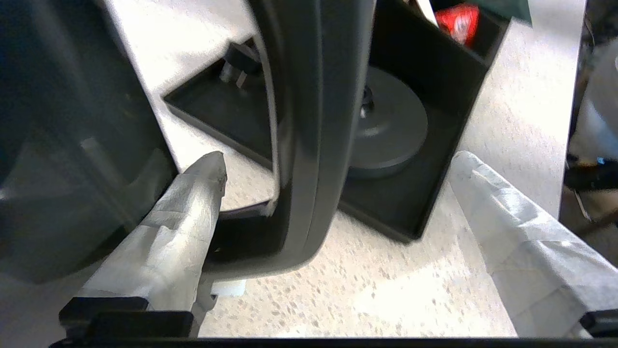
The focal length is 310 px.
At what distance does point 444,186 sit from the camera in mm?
283

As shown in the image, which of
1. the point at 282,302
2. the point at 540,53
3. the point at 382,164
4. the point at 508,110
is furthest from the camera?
the point at 540,53

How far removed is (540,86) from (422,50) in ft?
0.647

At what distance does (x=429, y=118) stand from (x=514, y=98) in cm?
13.6

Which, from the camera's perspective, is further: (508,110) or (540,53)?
(540,53)

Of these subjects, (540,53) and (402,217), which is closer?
(402,217)

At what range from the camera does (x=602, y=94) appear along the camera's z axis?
44.64 inches

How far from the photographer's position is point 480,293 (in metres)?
0.231

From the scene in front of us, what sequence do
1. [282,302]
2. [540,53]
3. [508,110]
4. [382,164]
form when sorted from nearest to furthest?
[282,302]
[382,164]
[508,110]
[540,53]

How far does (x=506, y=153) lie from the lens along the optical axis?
0.316m

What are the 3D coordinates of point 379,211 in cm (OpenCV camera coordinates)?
(5.6, 2.9, 25.5)

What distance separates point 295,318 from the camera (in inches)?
8.26

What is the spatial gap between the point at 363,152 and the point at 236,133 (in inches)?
4.67

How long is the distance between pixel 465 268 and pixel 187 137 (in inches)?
10.35

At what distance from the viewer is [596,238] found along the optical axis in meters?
1.304

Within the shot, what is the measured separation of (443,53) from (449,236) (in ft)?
0.561

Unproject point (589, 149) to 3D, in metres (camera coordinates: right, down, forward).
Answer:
(1.128, -0.109, 1.248)

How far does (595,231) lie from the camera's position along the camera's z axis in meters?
1.257

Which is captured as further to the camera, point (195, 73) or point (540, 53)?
point (540, 53)

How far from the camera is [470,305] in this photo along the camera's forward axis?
225 mm

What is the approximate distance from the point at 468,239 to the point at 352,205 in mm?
101

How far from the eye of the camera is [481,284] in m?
0.235

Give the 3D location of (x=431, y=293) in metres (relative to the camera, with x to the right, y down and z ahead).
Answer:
(0.089, 0.085, 0.228)
